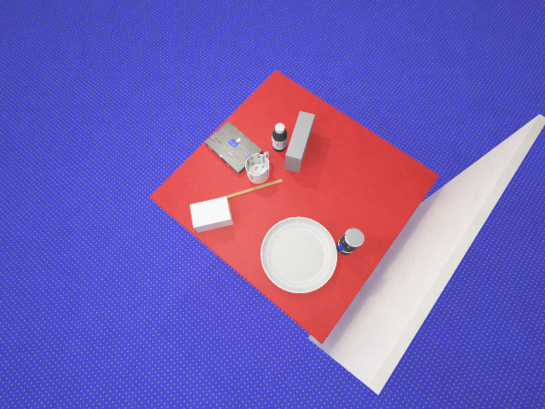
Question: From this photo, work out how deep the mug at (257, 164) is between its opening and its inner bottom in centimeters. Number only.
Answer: 6.8

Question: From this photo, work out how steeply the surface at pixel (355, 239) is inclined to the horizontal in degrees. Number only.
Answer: 0

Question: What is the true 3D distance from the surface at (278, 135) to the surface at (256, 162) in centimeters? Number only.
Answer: 11.8

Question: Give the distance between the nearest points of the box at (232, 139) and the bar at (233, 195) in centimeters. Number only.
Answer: 6.0

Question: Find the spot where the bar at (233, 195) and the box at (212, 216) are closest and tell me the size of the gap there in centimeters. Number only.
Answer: 0.9

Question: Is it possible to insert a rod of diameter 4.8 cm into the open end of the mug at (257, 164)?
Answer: Yep

